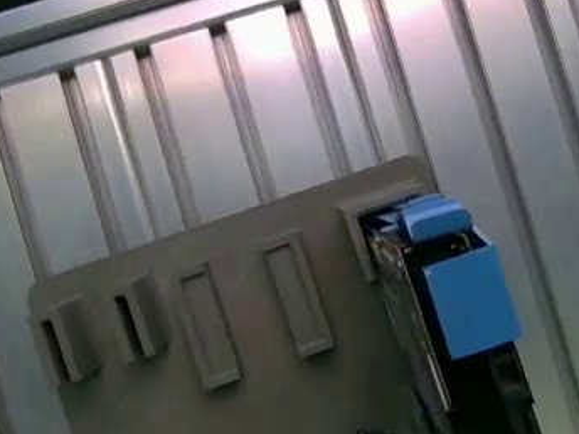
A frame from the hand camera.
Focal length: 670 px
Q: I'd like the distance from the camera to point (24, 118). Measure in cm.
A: I'd estimate 34.2 centimetres.
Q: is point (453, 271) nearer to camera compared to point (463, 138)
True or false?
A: True.
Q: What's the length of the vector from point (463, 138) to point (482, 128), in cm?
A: Looks like 1.1 centimetres.
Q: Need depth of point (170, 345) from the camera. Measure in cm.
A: It's 33.4 centimetres away.
